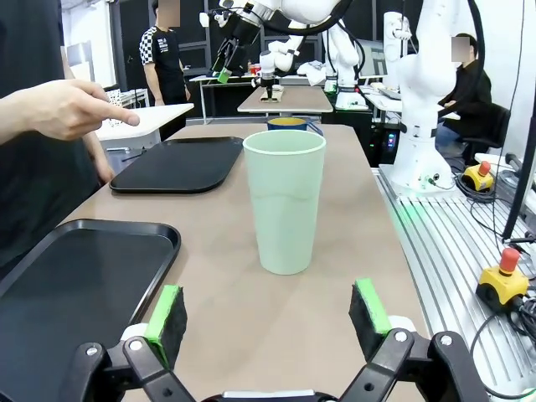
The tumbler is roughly 7.3 centimetres across.
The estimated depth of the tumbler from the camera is 31.1 centimetres.
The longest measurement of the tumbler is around 17.3 centimetres.
